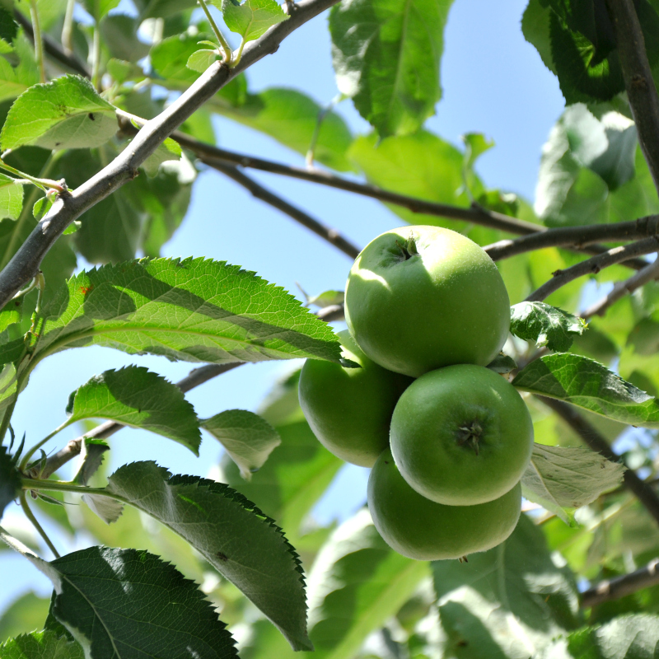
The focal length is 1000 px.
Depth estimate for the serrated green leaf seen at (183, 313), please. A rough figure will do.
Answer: 13in
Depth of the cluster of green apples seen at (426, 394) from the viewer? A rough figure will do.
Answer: 12in
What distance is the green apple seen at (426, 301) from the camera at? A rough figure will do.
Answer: 13in
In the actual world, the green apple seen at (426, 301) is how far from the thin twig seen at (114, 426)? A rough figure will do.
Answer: 5in
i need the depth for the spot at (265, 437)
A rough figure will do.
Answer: 15in
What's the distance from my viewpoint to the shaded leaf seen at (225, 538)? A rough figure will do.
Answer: 13in
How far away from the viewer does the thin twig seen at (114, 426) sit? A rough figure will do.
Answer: 15in
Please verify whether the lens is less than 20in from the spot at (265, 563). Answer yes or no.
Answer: Yes
